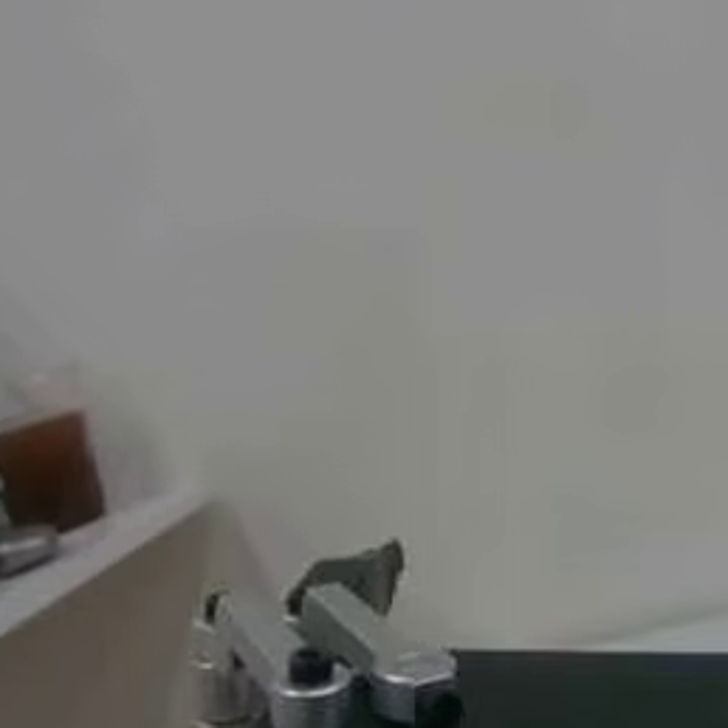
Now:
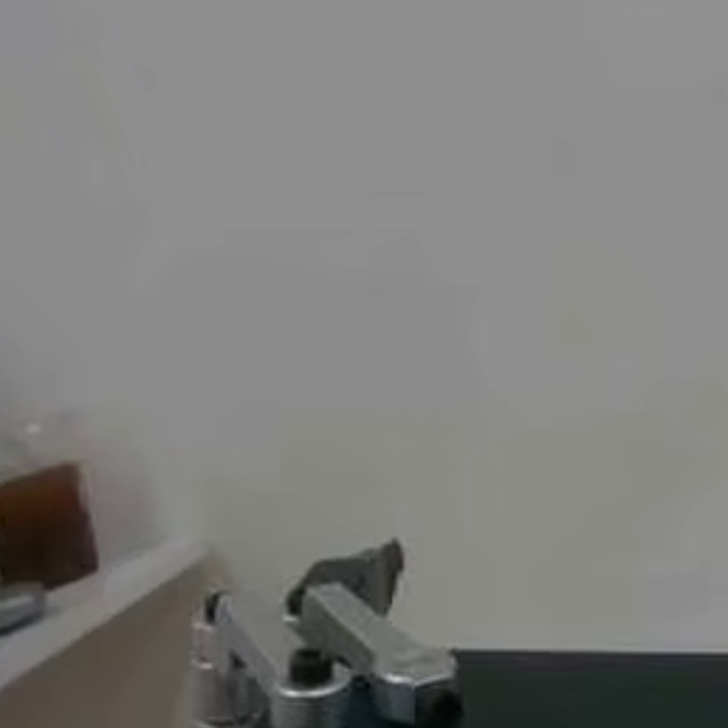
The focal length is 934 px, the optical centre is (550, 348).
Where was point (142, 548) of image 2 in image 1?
[148, 495]
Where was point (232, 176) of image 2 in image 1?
[226, 127]
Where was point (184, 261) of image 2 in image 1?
[181, 212]
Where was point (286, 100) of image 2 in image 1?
[278, 51]
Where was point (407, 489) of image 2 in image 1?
[404, 433]
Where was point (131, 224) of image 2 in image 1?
[127, 176]
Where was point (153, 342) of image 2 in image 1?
[152, 293]
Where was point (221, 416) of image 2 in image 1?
[221, 364]
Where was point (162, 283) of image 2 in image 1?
[159, 234]
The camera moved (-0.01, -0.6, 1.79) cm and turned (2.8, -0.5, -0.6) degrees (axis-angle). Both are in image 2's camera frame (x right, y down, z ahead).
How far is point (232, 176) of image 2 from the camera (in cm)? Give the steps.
Same point in image 1: (226, 127)
Lens distortion: small
Without the rotation = (226, 127) rotated by (-2.8, 0.5, 0.6) degrees = (240, 172)
Shift in x = 240 − 232 = 8 px, too small to triangulate
Estimated depth ≈ 68.8 cm
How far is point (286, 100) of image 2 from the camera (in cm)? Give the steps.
Same point in image 1: (278, 51)
Lens distortion: small
Without the rotation = (278, 51) rotated by (-2.8, 0.5, 0.6) degrees = (293, 98)
Shift in x = 293 − 286 = 7 px, too small to triangulate
Estimated depth ≈ 67.8 cm
